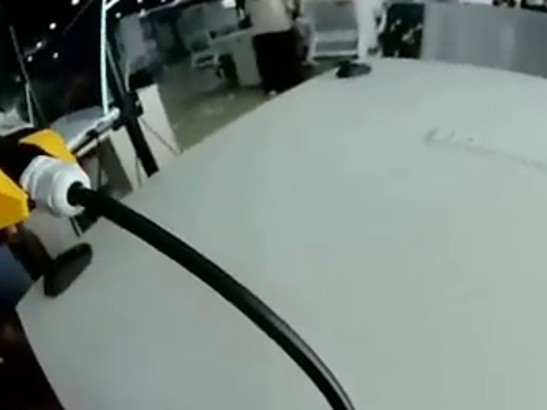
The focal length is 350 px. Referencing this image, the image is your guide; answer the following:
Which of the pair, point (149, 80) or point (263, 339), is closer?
point (263, 339)

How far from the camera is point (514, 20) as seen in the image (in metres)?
0.775

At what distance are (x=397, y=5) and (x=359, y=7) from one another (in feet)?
1.050

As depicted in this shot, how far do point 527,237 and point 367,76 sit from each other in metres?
0.720

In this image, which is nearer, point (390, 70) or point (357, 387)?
point (357, 387)

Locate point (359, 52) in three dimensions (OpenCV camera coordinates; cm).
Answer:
(58.3, -118.8, 243.9)

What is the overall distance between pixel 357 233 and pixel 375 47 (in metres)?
2.644

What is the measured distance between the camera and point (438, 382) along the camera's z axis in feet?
0.652

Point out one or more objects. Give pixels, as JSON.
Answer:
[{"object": "black cable", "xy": [230, 290]}]

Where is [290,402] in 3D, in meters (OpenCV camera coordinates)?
(0.007, 0.139, 0.221)

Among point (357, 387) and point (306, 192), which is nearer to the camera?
point (357, 387)

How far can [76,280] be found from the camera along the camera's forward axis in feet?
1.453

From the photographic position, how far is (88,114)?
24.17 inches

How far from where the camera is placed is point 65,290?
433 millimetres

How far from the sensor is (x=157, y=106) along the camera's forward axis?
1.960 m

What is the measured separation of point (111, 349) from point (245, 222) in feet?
0.709

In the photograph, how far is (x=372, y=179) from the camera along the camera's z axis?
43.9cm

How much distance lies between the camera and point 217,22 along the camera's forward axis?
4957 millimetres
